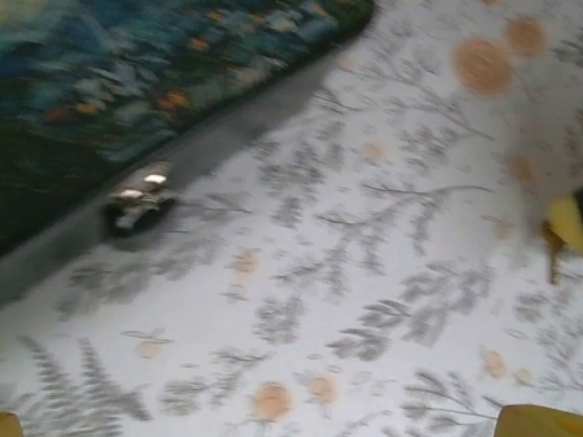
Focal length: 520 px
Operator: Of the starry-night lid located at <19, 80> and pixel <451, 324>, which has the smaller depth?
Robot: the starry-night lid located at <19, 80>
Operator: What's the depth of pixel <206, 418> in this frame? Round it.
Robot: 24 cm
Operator: Is pixel <348, 358> further back in the scene than pixel <448, 19>?
Robot: nope
Operator: Of pixel <44, 285> and pixel <117, 7>, which is a longer way from the camera?
Robot: pixel <44, 285>
Operator: Pixel <162, 96> — depth? Round it.
Robot: 18 cm
